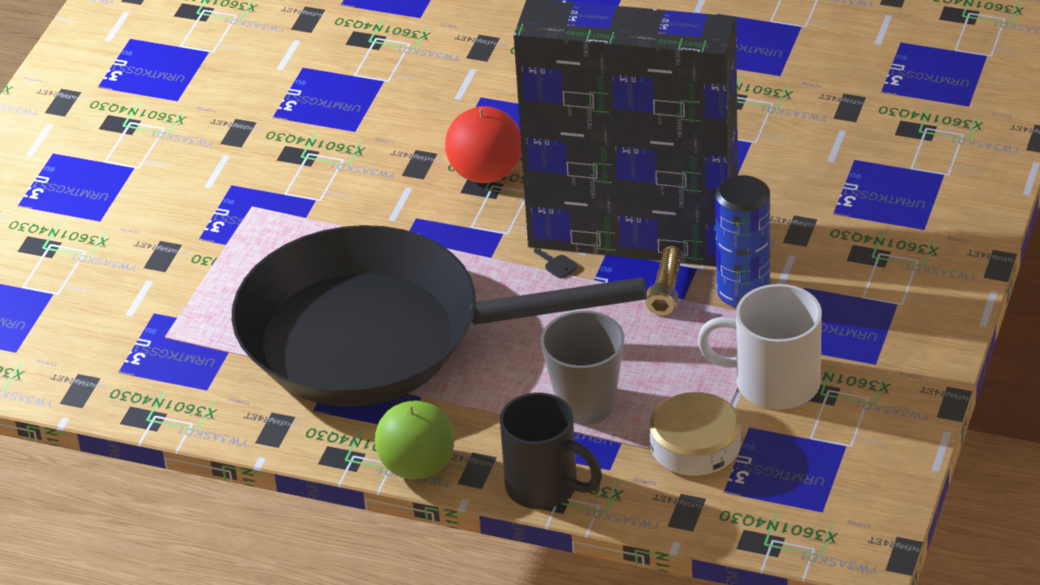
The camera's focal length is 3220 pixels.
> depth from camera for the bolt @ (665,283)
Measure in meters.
3.17 metres
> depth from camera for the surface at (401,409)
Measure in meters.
3.01 metres
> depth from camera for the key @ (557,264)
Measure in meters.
3.24 metres
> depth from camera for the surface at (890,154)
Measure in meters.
3.35 metres
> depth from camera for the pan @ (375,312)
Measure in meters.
3.20 metres
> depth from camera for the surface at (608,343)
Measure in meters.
3.07 metres
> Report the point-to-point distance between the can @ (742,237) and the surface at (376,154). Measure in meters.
0.47 metres
